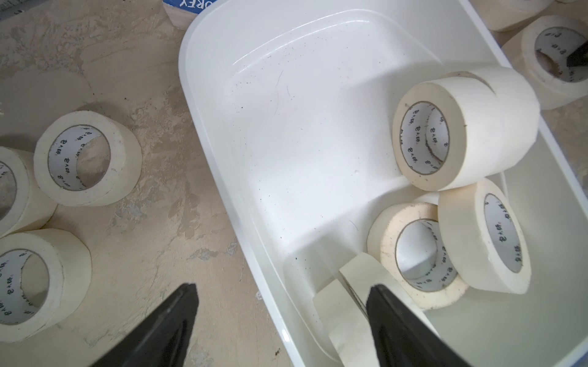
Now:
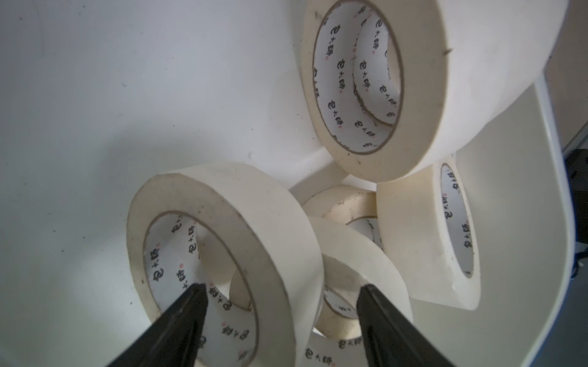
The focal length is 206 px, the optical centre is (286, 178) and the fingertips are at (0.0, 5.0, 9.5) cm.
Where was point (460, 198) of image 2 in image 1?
[511, 226]
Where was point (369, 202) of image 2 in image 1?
[432, 210]
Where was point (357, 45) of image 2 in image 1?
[429, 119]
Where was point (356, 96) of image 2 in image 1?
[427, 146]
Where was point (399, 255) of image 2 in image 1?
[452, 248]
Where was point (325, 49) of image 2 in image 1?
[408, 120]
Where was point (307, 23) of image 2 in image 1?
[400, 107]
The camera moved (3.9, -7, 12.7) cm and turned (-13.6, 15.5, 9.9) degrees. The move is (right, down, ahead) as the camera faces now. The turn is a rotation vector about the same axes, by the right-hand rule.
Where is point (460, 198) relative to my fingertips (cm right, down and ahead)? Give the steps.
In image 1: (511, 226)
Lens distortion: small
Corrected for the turn = (511, 226) rotated by (13.6, -15.5, -9.9) degrees = (414, 145)
Shift in y = 145 − 198 = -53 px
Pixels from centre = 145 − 178 = -33 px
Depth = (focal length × move down − pixels from centre × move ahead) / shift = (206 × (-7) − (-33) × 12.7) / (-53) = (-1442 − (-419.1)) / (-53) = -1022.9 / (-53) = 19.3 cm
Right of the camera ≈ 16.4 cm
Down from the camera ≈ 1.7 cm
From the fingertips = (right, down, depth) − fingertips = (16.4, 1.7, 19.3) − (0.0, 5.0, 9.5) = (16.4, -3.3, 9.8) cm
Would closing now pinch that exact spot? no
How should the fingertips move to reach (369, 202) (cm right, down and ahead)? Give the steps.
In image 1: (432, 210)
Lens distortion: small
Corrected for the turn = (432, 210) rotated by (13.6, -15.5, -9.9) degrees = (360, 142)
Shift in y = 142 − 202 = -60 px
Pixels from centre = 142 − 178 = -36 px
Depth = (focal length × move down − pixels from centre × move ahead) / shift = (206 × (-7) − (-36) × 12.7) / (-60) = (-1442 − (-457.2)) / (-60) = -984.8 / (-60) = 16.4 cm
Right of the camera = (x − centre x) × depth / focal length = (369 − 286) × 16.4 / 206 = 6.6 cm
Down from the camera = (y − centre y) × depth / focal length = (202 − 178) × 16.4 / 206 = 1.9 cm
From the fingertips = (right, down, depth) − fingertips = (6.6, 1.9, 16.4) − (0.0, 5.0, 9.5) = (6.6, -3.1, 6.9) cm
Would closing now pinch that exact spot? no
